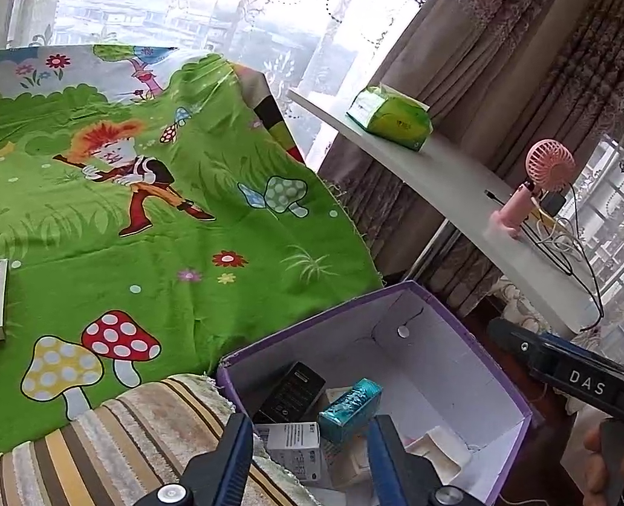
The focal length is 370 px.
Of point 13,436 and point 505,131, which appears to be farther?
point 505,131

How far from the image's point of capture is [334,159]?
3.494ft

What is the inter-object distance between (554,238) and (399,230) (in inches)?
25.60

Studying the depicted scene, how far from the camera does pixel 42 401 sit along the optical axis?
18.8 cm

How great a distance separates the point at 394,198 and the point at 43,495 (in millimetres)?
1249

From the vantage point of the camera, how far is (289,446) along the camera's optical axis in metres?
0.288

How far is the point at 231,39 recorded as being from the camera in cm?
68.6

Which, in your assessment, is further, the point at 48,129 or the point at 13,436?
the point at 48,129

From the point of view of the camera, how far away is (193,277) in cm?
33.7

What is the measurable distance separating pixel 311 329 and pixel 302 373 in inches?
2.26

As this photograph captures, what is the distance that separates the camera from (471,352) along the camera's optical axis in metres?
0.430

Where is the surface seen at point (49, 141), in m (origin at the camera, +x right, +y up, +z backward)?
(-0.362, 0.178, -0.416)

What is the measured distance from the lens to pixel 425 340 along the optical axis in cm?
47.2

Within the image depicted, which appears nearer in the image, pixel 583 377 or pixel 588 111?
pixel 583 377

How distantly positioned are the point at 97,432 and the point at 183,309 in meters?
0.158

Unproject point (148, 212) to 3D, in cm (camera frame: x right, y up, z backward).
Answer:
(-17.8, 5.0, -38.3)

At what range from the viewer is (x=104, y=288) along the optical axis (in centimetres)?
28.5

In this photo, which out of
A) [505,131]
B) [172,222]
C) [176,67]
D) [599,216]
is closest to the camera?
[172,222]

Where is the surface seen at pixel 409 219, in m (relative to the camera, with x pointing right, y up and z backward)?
(0.353, 0.130, -1.330)

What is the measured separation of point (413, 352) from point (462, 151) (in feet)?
2.596

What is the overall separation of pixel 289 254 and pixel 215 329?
0.450ft

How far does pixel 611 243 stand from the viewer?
1.373m

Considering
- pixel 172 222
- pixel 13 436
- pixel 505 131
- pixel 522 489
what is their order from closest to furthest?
pixel 13 436, pixel 172 222, pixel 522 489, pixel 505 131
